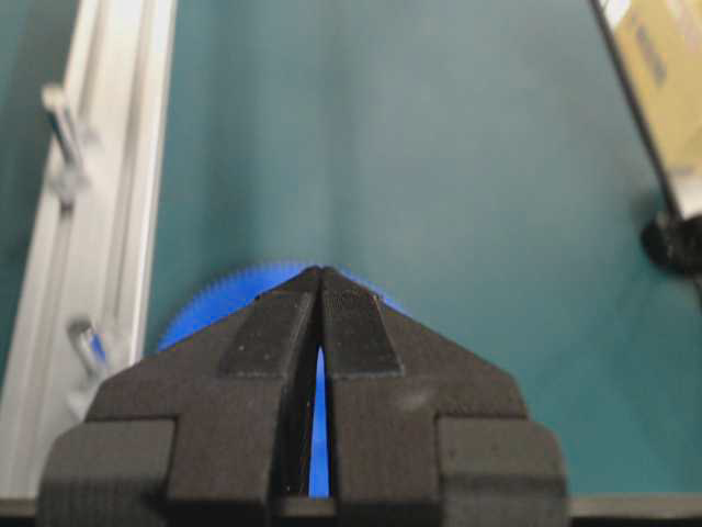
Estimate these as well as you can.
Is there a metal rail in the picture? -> Yes, there is a metal rail in the picture.
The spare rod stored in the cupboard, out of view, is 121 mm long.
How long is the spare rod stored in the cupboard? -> 121 mm
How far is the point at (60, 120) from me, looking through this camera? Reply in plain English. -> The point at (60, 120) is at a depth of 35.3 centimeters.
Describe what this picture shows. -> A dark two-fingered gripper is held over a round blue toothed object on a teal surface, with a silvery slotted rail on the left and a blurry yellowish object at the upper right.
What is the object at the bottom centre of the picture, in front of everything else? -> It is a dark gripper with its two fingers meeting at the tip.
